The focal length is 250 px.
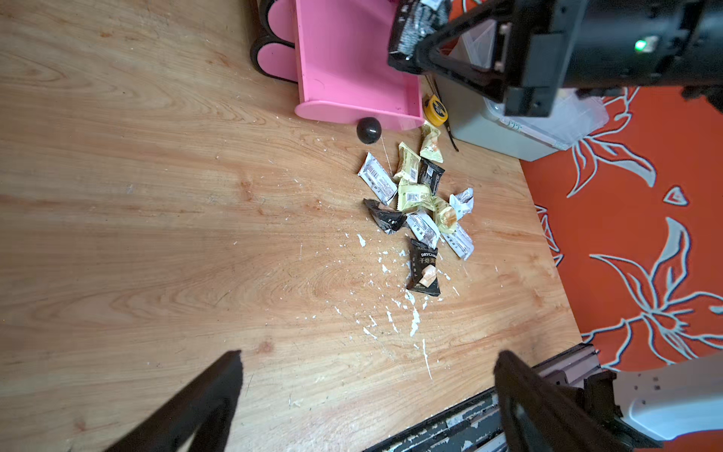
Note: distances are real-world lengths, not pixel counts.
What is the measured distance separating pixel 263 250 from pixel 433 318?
27.1 cm

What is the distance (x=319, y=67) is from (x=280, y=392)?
331mm

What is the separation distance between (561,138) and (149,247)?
33.78 inches

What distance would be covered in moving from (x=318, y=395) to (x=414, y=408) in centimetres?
13.7

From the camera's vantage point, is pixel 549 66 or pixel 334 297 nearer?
pixel 549 66

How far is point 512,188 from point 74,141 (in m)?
0.813

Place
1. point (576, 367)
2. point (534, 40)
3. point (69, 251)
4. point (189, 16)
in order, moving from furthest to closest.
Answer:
1. point (576, 367)
2. point (189, 16)
3. point (69, 251)
4. point (534, 40)

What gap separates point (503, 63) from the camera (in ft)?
0.611

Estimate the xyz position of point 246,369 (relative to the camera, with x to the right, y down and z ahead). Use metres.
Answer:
(-0.115, 0.136, 0.244)

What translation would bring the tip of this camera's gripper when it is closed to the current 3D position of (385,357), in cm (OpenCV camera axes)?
(2.6, 11.7, 23.2)

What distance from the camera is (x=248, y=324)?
25.7 centimetres

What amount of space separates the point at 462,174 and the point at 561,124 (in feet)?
0.902

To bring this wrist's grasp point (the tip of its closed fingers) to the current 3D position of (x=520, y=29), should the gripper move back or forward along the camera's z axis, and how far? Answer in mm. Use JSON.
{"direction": "forward", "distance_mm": 71}

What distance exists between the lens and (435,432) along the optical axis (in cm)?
33.2

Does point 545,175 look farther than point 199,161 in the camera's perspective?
Yes

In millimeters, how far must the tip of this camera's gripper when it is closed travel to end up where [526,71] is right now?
189

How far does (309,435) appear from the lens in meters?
0.255

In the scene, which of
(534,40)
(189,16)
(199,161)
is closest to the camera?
(534,40)

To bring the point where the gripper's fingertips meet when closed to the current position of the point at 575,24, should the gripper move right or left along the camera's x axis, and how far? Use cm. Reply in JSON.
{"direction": "right", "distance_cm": 12.2}

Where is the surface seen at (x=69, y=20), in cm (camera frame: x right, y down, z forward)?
(-30.2, -18.8, 25.7)

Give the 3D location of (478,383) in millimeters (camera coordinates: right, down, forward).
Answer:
(177, 243, 399)

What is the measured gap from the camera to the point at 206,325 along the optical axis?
23.8cm

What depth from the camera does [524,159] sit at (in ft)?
2.528

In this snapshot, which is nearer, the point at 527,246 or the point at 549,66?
the point at 549,66

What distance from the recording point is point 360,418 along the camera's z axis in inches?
11.25

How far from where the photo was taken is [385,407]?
30.6cm

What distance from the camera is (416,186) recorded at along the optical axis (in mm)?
429
